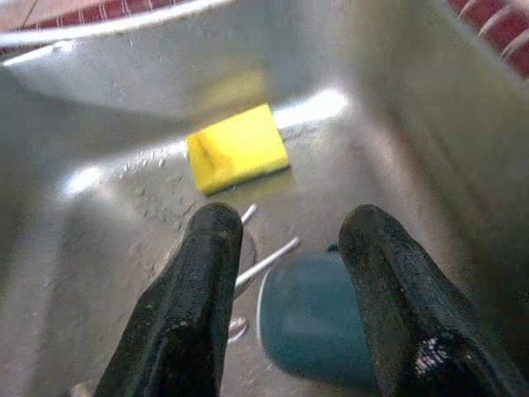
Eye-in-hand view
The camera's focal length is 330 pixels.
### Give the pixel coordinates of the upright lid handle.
The camera can't see the upright lid handle from here.

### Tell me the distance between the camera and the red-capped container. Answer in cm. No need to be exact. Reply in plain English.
No red-capped container in view, so I can't say.

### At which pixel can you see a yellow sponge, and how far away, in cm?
[237, 149], 31 cm

